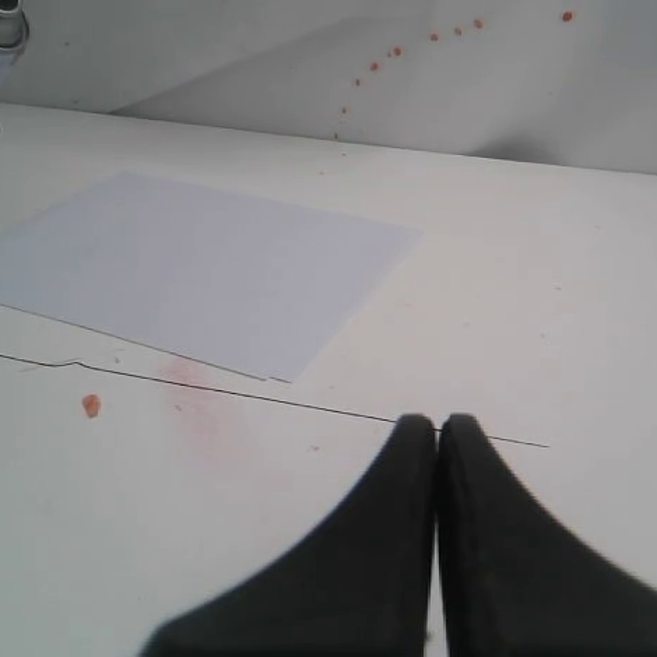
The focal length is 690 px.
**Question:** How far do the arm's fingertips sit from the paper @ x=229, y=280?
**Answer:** 16.0 inches.

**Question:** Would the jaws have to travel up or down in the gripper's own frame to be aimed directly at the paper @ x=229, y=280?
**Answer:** Down.

